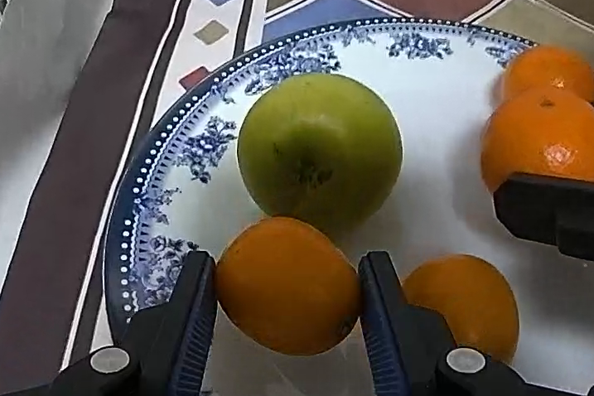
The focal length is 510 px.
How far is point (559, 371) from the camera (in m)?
0.12
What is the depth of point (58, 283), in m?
0.16
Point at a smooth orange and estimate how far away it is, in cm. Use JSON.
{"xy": [543, 132], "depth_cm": 12.7}
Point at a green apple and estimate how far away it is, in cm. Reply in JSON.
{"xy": [317, 143], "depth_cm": 13.9}
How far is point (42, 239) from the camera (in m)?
0.17
